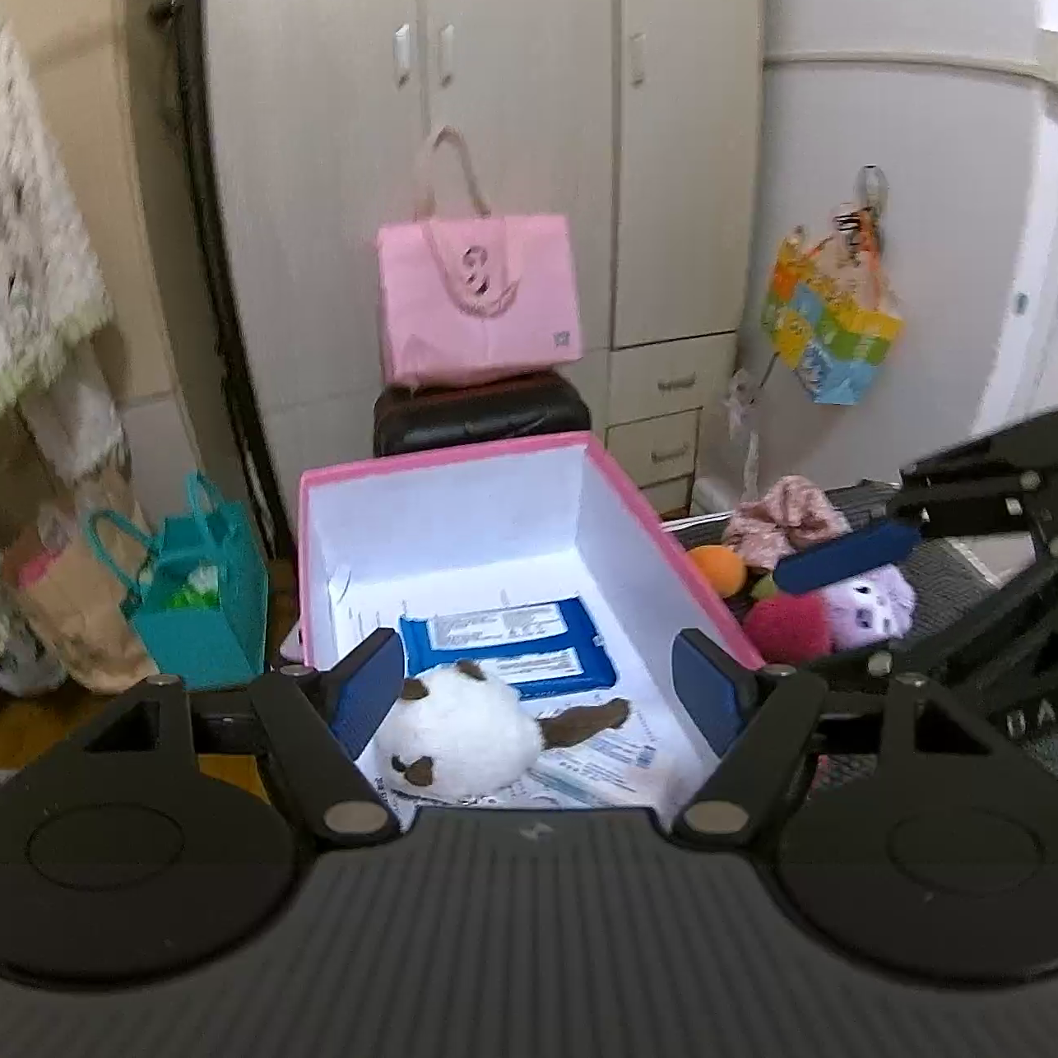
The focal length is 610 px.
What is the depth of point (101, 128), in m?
0.709
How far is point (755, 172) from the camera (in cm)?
111.7
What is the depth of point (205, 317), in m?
1.131
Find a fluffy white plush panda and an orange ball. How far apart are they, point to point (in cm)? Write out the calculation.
Fluffy white plush panda: at (457, 736), depth ≈ 28.3 cm
Orange ball: at (722, 565), depth ≈ 43.6 cm
Gap in the image plane ≈ 19.0 cm
Depth gap = 43.6 − 28.3 = 15.3 cm
Straight-line distance = √(gap in the image plane² + depth gap²) = √(19.0² + 15.3²) = 24.4 cm
